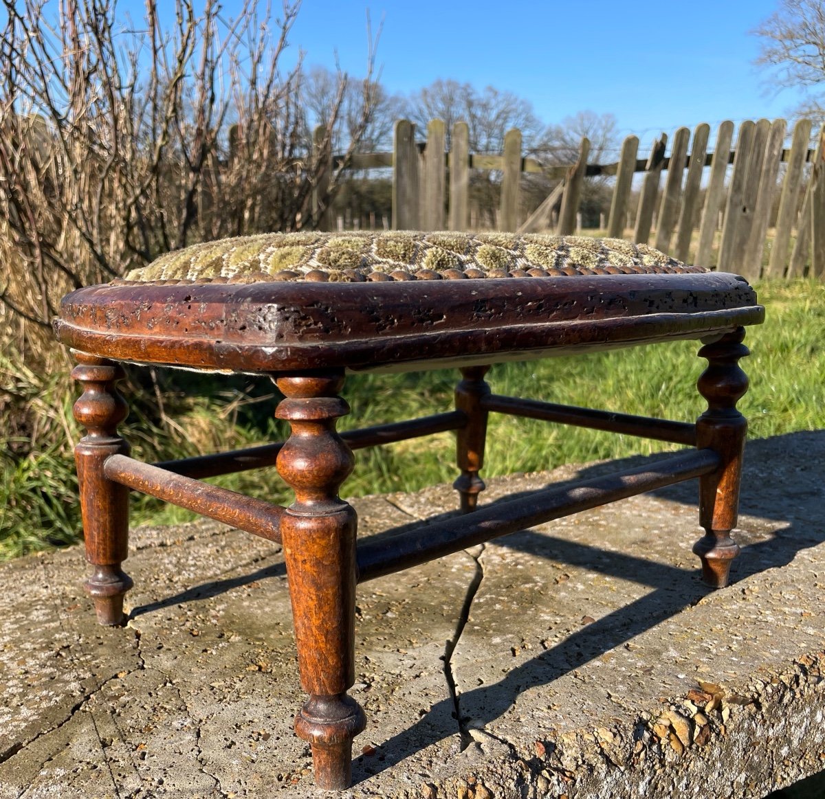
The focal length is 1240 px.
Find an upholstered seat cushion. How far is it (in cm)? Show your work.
Pixel: (403, 256)
Edge pixels: (115, 281), (700, 268)
Size in pixels = √((700 − 115)² + (281 − 268)²) = 585 px
True size ≈ 30.2 cm
Distance from the camera = focal length × true size ÷ size in pixels = 1240 × 30.2 ÷ 585 = 64.0 cm
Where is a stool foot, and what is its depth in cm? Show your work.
Pixel: (322, 569)
Edge pixels: (309, 374), (331, 786)
Size in pixels = √((331 − 309)² + (786 − 374)²) = 413 px
True size ≈ 18.7 cm
Distance from the camera = focal length × true size ÷ size in pixels = 1240 × 18.7 ÷ 413 = 56.1 cm
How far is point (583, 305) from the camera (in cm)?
63.5
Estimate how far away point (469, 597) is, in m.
0.814
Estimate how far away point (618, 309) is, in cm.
65.2
